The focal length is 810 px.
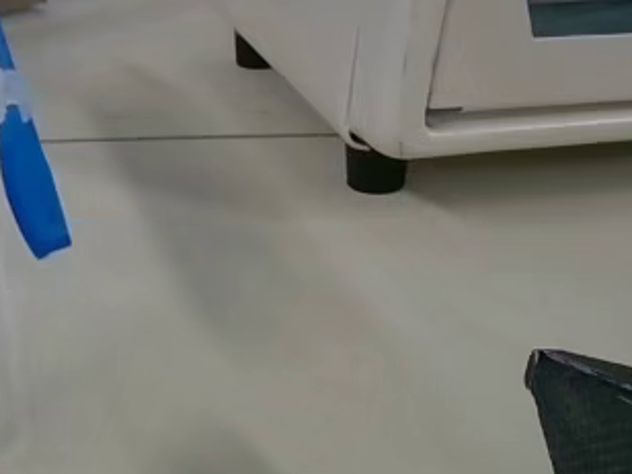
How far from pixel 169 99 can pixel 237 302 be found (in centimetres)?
13.6

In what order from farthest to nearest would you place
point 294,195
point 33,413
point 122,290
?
point 294,195, point 122,290, point 33,413

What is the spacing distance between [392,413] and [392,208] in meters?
0.09

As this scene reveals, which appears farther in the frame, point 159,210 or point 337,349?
point 159,210

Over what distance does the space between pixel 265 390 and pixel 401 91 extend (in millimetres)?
85

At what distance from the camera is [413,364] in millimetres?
170

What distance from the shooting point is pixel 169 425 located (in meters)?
0.15

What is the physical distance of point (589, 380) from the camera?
3.66 inches

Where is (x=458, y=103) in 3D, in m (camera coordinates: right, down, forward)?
(0.035, -0.033, 0.213)

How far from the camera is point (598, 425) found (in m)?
0.09

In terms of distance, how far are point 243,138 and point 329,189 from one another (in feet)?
0.15

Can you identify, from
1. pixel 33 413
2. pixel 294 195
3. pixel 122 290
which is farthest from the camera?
pixel 294 195

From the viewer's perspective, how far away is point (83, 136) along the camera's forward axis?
268mm

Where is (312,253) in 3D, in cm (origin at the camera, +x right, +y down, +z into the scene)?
(-0.1, 0.4, 20.9)

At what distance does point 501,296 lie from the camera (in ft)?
0.65

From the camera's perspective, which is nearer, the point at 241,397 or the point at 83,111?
the point at 241,397

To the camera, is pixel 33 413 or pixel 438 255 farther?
pixel 438 255

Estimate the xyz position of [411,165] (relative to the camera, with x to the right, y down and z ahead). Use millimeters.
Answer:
(29, -22, 261)

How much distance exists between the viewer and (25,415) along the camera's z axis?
0.479 ft

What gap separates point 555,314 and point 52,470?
0.12 m

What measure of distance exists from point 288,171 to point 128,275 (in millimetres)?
74

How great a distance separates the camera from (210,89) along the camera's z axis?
31.3cm

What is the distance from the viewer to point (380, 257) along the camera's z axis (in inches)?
8.24
